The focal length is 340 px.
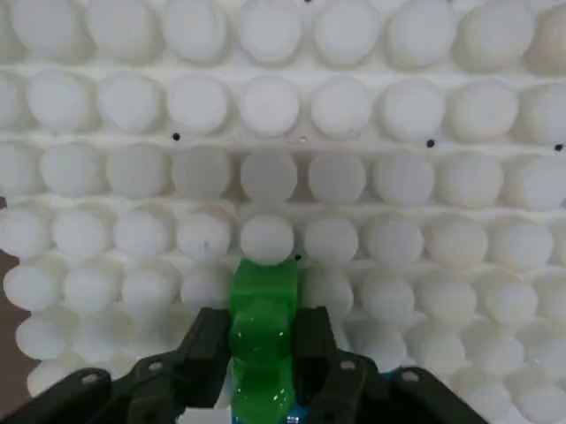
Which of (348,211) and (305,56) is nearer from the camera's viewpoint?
(305,56)

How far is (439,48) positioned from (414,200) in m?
0.065

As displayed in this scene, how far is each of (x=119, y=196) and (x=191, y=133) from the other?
0.053 m

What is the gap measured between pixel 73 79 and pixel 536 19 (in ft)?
0.650

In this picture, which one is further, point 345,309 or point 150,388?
point 345,309

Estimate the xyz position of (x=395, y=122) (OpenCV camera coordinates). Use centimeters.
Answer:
(4.9, -4.1, 15.1)

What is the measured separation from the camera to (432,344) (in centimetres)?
18.3

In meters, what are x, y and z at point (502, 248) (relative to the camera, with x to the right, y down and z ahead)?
(0.107, 0.016, 0.167)

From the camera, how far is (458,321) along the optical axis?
181mm

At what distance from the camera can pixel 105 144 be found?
0.167 m

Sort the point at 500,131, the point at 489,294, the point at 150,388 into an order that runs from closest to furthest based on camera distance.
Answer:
the point at 150,388, the point at 500,131, the point at 489,294

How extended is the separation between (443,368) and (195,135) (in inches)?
7.13

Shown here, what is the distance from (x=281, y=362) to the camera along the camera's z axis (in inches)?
5.32

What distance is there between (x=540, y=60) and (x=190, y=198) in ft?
0.546

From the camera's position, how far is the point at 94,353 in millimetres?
190

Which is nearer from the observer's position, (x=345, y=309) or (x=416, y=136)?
(x=416, y=136)

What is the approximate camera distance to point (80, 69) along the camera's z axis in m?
0.156

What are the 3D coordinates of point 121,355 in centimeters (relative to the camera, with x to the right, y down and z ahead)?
(-9.5, 8.2, 19.8)

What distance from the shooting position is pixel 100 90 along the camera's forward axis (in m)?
0.149

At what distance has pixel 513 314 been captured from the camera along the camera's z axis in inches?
6.93

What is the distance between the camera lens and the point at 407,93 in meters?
0.148

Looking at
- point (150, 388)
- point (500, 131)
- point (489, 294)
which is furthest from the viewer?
point (489, 294)
